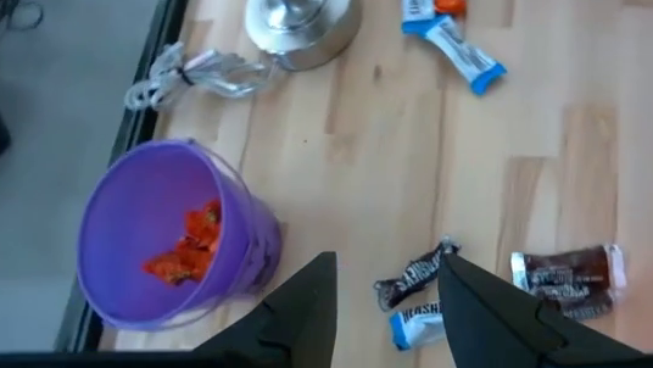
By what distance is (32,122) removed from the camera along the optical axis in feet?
6.980

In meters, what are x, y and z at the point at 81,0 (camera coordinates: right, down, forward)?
(-1.317, -0.985, 2.244)

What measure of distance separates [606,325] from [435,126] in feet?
0.700

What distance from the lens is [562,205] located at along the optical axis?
12.14 inches

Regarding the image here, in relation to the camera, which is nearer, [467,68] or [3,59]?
[467,68]

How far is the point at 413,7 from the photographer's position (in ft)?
1.286

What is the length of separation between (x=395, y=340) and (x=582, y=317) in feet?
0.462

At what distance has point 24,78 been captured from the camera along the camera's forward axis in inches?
88.31

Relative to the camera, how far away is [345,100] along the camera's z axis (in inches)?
16.19

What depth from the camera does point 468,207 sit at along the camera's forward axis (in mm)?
336

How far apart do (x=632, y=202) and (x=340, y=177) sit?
0.247 meters

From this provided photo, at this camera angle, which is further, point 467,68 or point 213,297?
point 467,68

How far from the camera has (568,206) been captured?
0.306 m

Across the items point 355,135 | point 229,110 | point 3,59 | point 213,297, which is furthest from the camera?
point 3,59

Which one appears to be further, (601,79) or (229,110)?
(229,110)

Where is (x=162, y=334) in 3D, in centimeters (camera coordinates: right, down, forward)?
(-17.1, 15.8, 41.8)

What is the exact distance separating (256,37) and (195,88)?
0.361 ft

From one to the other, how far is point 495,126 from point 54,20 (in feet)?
8.767

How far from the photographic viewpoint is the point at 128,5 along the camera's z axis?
208.6cm

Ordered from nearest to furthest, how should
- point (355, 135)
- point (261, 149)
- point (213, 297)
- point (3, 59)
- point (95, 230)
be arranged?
point (213, 297)
point (95, 230)
point (355, 135)
point (261, 149)
point (3, 59)

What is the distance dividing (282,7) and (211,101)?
0.139 meters

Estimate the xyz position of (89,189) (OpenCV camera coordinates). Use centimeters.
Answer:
(-105.8, 2.7, 183.1)

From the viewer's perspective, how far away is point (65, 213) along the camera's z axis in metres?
1.852
